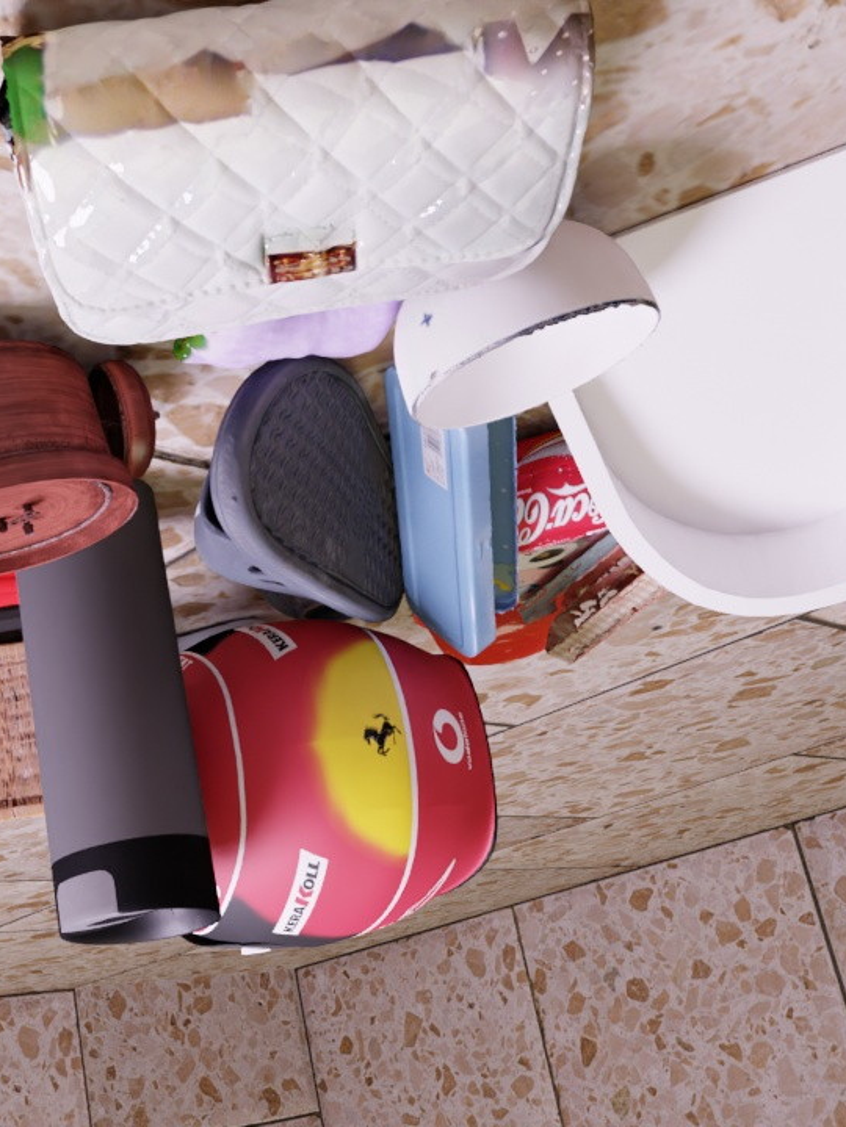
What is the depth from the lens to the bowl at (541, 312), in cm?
61.8
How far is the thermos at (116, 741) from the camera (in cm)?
76.9
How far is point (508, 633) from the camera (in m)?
1.074
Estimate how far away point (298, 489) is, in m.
0.714
